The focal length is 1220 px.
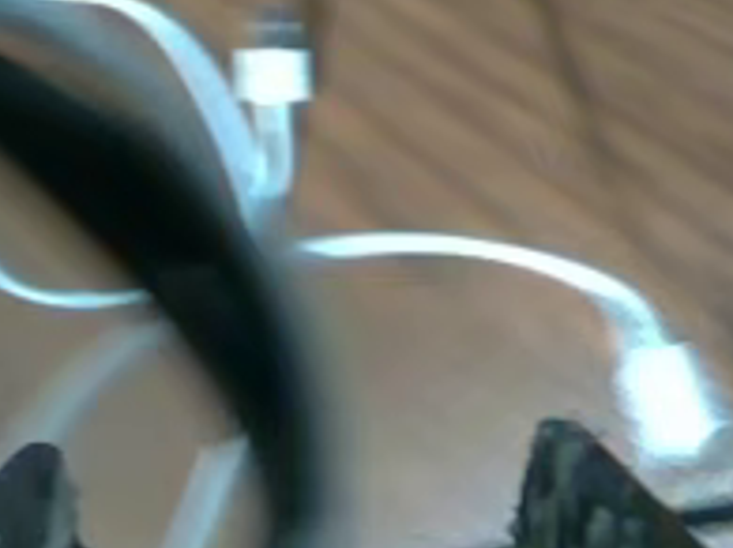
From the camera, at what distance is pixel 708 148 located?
10.26 inches

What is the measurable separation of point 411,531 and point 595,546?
0.705ft

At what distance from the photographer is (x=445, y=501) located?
0.937ft

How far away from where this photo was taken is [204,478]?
0.325m

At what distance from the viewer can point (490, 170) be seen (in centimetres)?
28.8

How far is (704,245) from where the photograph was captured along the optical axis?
25.9 cm

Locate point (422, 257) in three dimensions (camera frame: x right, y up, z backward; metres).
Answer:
(0.013, 0.005, -0.296)

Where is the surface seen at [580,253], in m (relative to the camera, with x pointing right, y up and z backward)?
(0.046, 0.005, -0.274)

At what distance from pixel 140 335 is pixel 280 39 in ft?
0.301

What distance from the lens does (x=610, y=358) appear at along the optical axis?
0.879 ft

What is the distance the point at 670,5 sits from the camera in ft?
0.882

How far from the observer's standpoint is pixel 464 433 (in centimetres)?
28.5

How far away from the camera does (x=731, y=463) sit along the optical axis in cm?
25.2

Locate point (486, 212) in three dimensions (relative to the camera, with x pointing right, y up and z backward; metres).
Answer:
(0.027, 0.015, -0.288)
